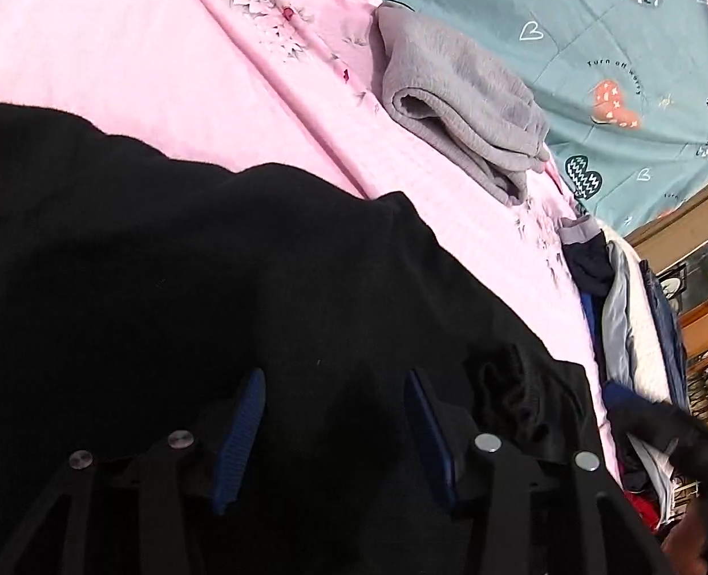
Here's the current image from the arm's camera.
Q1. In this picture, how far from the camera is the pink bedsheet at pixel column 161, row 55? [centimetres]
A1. 15.5

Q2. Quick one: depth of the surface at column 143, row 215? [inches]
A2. 4.2

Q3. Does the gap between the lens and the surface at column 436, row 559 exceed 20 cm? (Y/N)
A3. N

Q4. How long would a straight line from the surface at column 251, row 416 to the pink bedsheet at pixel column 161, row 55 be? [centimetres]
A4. 20.9

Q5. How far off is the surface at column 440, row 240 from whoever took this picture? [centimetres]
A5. 26.4

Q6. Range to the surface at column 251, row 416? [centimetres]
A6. 9.6

